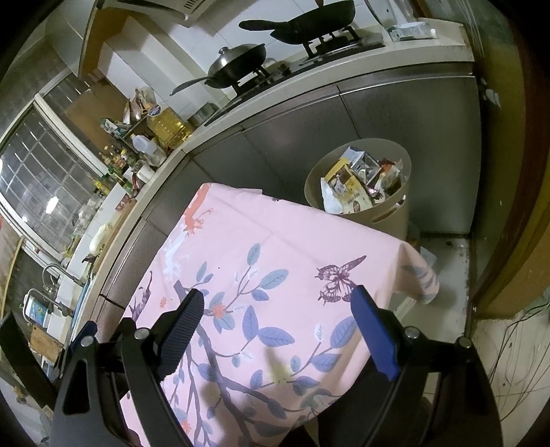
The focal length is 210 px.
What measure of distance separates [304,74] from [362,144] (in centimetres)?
24.9

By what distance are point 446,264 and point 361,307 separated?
2.806 ft

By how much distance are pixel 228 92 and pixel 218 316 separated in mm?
1303

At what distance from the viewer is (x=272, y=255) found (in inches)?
12.75

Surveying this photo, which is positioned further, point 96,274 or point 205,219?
point 96,274

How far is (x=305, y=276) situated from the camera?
27.4 centimetres

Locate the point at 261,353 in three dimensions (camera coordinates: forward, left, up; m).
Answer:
(0.244, 0.019, -0.156)

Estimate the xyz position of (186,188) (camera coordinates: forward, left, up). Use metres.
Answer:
(0.922, 0.425, 0.213)

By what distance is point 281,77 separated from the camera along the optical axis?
21.22 inches

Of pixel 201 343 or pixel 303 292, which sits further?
pixel 201 343

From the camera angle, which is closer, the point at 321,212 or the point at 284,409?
the point at 284,409

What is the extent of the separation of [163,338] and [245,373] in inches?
8.53

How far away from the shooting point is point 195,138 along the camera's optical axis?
782 mm

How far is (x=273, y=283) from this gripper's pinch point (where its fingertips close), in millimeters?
170

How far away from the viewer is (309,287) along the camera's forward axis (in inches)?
10.31

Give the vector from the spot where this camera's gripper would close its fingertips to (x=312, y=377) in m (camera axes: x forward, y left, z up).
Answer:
(0.066, -0.040, -0.124)

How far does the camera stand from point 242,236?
38.8 cm

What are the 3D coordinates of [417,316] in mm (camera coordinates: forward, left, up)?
(623, -535, -313)

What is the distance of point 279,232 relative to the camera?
1.107 ft

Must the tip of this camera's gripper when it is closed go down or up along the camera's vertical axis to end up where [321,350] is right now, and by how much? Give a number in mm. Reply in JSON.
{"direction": "down", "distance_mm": 95}

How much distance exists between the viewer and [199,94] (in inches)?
41.51

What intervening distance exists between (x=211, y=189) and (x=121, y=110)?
3.737 ft

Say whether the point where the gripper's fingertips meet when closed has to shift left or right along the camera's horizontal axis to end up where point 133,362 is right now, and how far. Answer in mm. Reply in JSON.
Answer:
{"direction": "left", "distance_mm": 54}

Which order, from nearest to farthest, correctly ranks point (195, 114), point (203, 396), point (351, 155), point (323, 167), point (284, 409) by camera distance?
point (284, 409) → point (203, 396) → point (351, 155) → point (323, 167) → point (195, 114)

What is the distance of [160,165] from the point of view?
1012 mm

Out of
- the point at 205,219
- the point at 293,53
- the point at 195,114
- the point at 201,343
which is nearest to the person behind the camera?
the point at 201,343

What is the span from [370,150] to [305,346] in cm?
39.2
